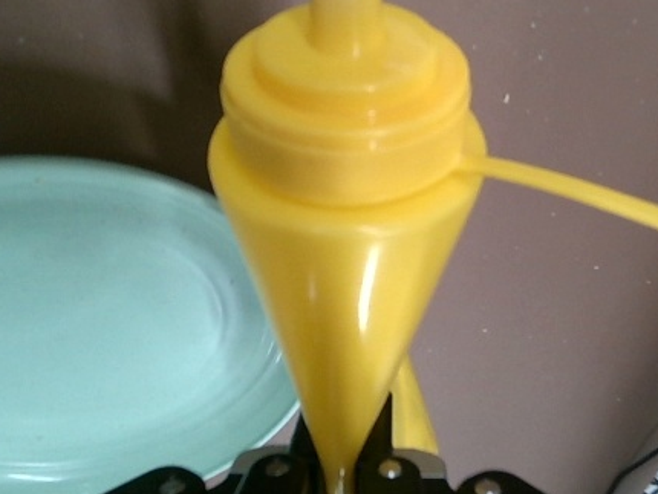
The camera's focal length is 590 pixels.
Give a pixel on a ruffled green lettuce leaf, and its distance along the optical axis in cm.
There isn't a ruffled green lettuce leaf in this view.
Estimate the camera's range to the bottle located at (349, 225). Report lengths in cm. Roughly is fine.
about 11 centimeters
